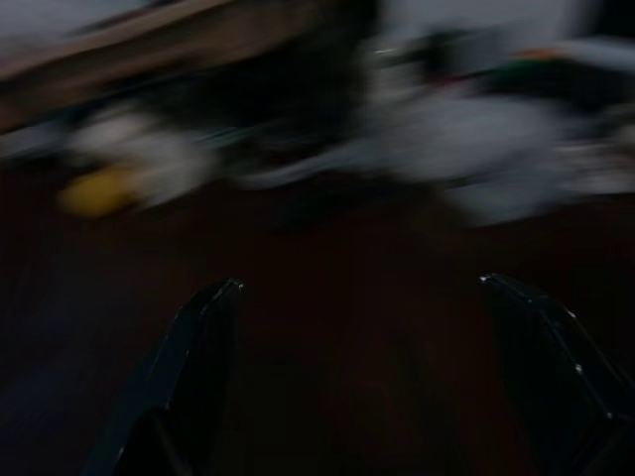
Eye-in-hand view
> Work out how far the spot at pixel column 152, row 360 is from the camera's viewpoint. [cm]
7.0
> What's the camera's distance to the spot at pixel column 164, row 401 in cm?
6.4
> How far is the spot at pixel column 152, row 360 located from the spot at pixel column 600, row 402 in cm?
7.3
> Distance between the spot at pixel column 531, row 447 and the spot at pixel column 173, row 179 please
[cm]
32.6
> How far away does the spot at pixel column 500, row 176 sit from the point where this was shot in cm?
31.8
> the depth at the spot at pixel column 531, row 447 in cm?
7.9
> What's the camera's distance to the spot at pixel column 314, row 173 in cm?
35.6
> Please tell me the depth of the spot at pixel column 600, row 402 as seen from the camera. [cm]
6.2
